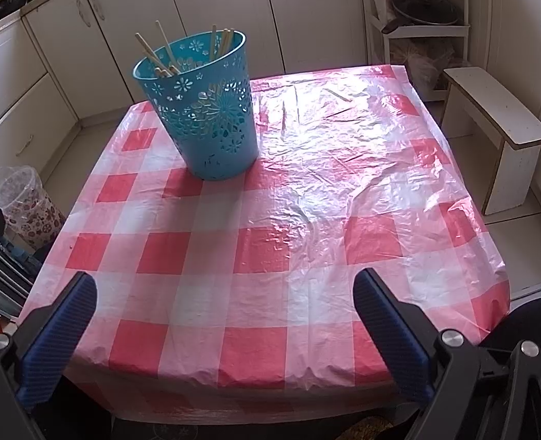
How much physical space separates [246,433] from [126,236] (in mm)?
481

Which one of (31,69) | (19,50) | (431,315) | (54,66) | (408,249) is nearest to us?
(431,315)

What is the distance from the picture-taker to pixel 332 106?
459mm

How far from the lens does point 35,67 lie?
1.064 m

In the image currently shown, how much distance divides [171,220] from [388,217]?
0.248 meters

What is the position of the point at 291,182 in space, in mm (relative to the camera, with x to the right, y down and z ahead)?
(25, -45, 377)

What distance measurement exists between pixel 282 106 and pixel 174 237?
273mm

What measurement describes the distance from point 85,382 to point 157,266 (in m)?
0.176

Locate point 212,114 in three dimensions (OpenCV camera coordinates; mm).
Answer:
(-60, -112, 320)

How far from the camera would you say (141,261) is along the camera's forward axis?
0.333 metres

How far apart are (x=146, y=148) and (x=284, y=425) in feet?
1.943

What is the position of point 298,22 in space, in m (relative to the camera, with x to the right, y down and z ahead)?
(0.136, -0.770, 1.081)

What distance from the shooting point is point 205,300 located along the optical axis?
293 mm

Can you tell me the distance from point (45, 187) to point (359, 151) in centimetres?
141.1

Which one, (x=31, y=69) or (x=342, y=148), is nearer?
(x=342, y=148)

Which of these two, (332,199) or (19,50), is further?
(19,50)

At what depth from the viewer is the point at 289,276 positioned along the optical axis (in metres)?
0.296

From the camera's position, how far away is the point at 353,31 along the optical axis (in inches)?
43.40

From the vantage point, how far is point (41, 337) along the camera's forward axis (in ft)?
0.233

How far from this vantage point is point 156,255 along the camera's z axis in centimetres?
33.7

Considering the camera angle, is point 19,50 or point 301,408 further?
point 19,50

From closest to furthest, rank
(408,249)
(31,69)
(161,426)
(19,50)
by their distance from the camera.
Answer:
(408,249) → (161,426) → (19,50) → (31,69)

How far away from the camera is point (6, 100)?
915 millimetres
